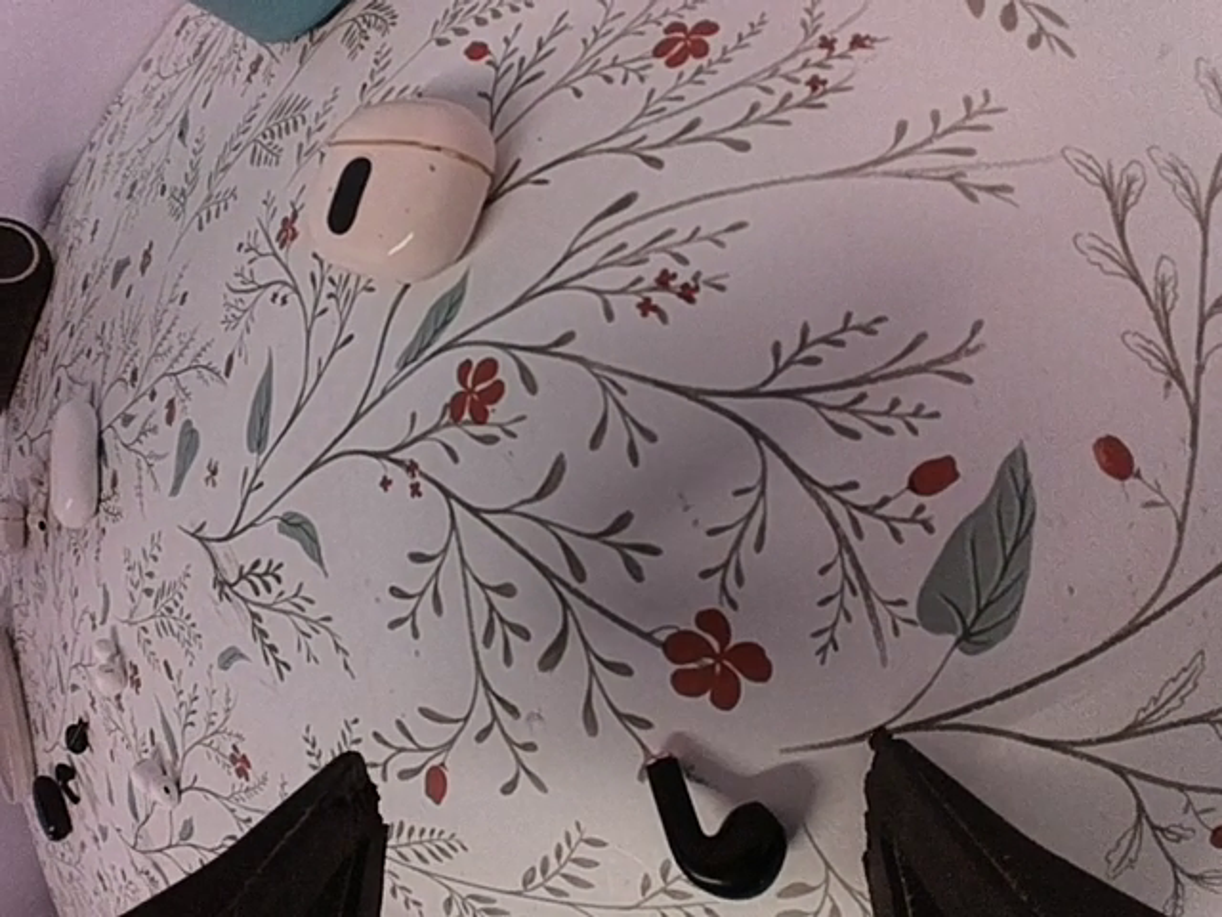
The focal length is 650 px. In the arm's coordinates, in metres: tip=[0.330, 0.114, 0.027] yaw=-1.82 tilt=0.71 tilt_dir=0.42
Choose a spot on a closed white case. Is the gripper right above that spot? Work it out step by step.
Closed white case: pixel (403, 186)
Spot straight below the gripper: (676, 746)
Offset right in the picture ≈ -0.048 m
Offset up in the picture ≈ 0.113 m
Picture right, in the arm's axes = (cos(yaw), sin(yaw)) = (cos(-1.82), sin(-1.82)) = (-0.247, -0.969)
Picture up, in the arm's axes = (-sin(yaw), cos(yaw)) = (0.969, -0.247)
Move = offset right × picture right + offset up × picture up = -0.048 × (-0.247, -0.969) + 0.113 × (0.969, -0.247) = (0.121, 0.019) m
New position = tip + move = (0.330, 0.114) + (0.121, 0.019) = (0.451, 0.133) m
Length of the move = √(0.121² + 0.019²) = 0.122 m
Lined up (within 0.02 m)? 0.122 ≥ 0.02, so no
